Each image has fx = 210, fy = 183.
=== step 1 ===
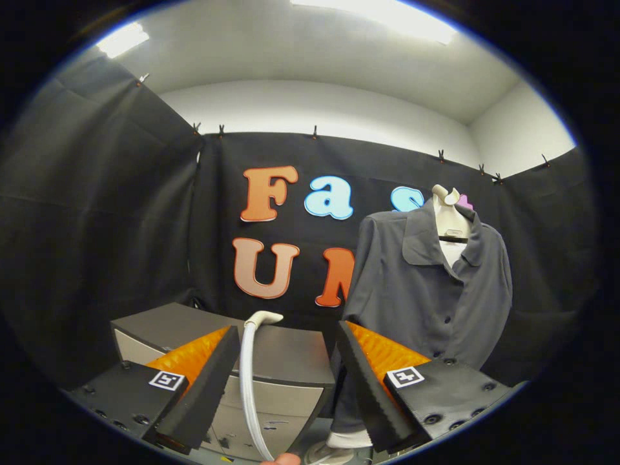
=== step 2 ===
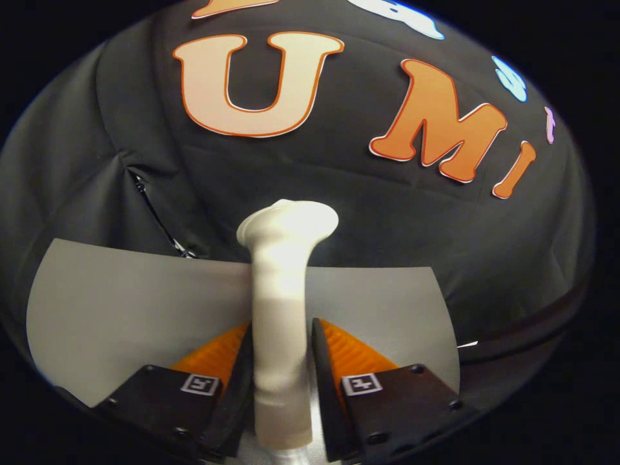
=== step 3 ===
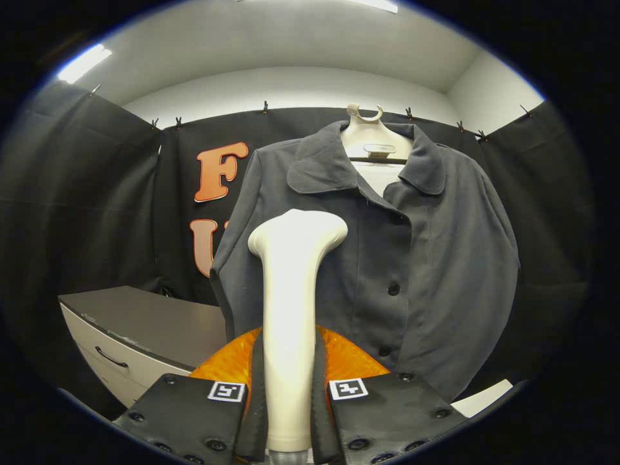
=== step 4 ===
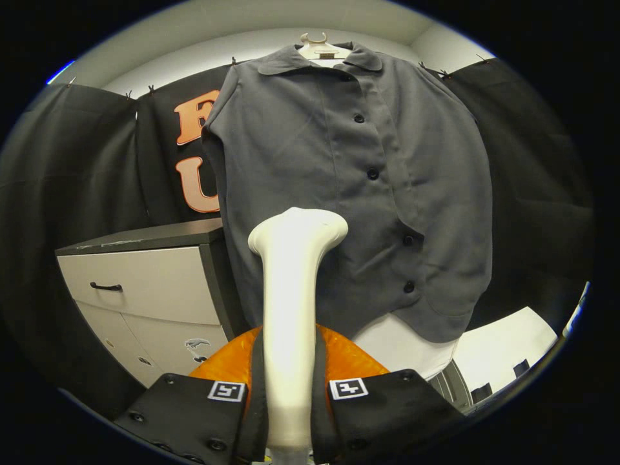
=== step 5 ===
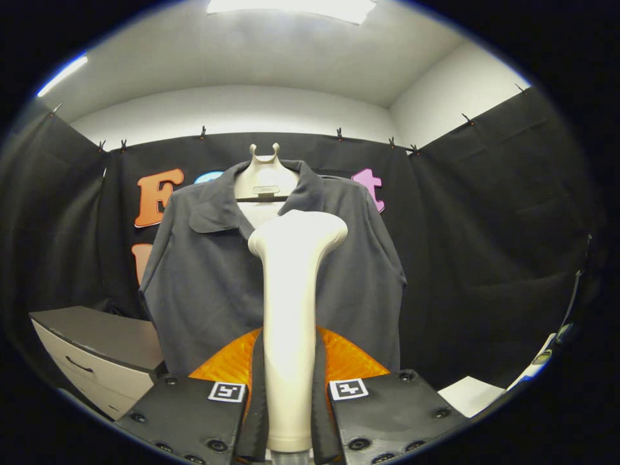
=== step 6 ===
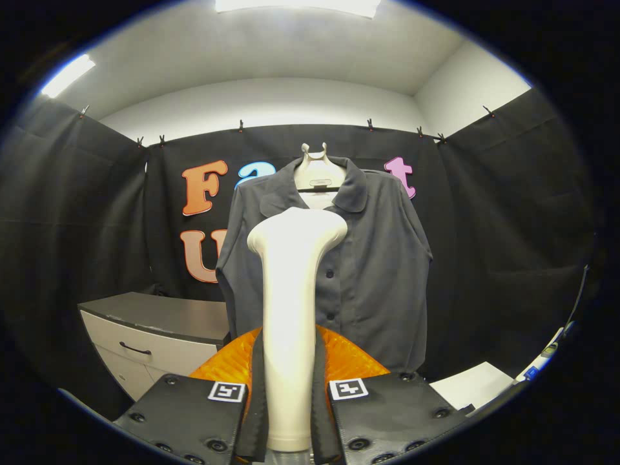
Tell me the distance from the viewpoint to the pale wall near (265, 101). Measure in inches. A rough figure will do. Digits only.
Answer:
59
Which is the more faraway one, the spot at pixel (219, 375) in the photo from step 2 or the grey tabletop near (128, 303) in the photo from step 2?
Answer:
grey tabletop near (128, 303) in the photo from step 2
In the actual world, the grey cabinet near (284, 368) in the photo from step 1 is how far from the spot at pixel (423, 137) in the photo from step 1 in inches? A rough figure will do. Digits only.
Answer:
83
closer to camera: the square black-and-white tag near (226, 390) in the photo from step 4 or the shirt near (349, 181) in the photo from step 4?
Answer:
square black-and-white tag
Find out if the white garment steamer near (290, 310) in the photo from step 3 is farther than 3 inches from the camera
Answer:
Yes.
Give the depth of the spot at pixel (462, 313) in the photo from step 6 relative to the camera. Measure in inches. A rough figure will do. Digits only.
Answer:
34
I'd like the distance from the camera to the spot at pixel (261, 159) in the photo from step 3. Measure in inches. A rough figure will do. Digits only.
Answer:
12
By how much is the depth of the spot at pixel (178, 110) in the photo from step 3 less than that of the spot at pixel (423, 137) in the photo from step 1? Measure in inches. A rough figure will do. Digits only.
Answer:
11
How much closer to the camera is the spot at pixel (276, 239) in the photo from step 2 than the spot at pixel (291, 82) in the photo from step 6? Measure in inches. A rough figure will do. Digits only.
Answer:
56
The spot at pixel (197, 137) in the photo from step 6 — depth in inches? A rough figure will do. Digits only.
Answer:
44
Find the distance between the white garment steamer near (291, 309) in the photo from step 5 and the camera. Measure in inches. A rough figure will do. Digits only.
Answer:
4
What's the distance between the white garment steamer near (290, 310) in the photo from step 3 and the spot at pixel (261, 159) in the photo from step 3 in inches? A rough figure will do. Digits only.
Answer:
11
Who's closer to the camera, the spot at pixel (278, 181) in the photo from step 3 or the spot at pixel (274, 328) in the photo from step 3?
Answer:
spot at pixel (274, 328) in the photo from step 3
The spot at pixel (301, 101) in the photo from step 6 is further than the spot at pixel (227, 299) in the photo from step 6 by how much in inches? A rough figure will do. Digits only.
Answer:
45
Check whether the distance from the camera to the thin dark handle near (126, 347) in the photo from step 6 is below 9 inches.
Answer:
No.
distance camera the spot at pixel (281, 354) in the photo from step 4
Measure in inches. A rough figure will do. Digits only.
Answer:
3
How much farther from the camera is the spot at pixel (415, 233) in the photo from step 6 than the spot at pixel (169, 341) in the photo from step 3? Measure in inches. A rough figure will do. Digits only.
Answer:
5
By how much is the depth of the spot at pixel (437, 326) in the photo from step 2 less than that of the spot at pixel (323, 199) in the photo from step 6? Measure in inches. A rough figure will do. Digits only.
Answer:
11
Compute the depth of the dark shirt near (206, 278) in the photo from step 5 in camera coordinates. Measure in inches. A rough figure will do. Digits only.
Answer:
12
